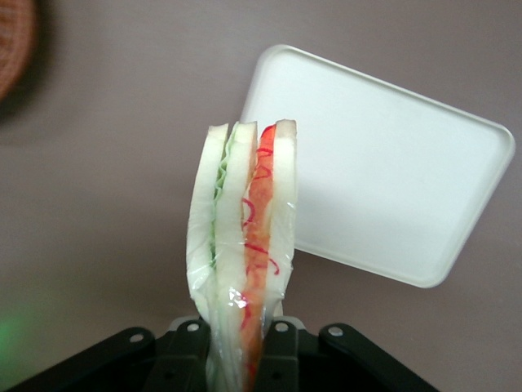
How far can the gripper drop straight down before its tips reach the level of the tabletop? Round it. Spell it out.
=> thirty-one centimetres
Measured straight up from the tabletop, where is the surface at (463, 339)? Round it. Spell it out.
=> zero centimetres
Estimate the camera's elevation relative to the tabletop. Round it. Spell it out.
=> forty-six centimetres
